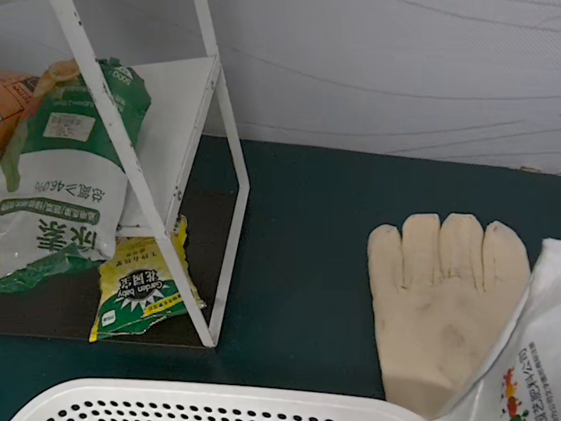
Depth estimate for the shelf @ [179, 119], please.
Close to 46.9 cm.
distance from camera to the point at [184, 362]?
Looks like 50.6 cm.
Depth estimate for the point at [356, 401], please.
The depth is 37.3 cm.
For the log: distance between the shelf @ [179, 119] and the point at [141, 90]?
About 4.5 cm apart.
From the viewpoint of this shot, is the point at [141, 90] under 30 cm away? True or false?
false
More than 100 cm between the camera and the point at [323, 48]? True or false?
false
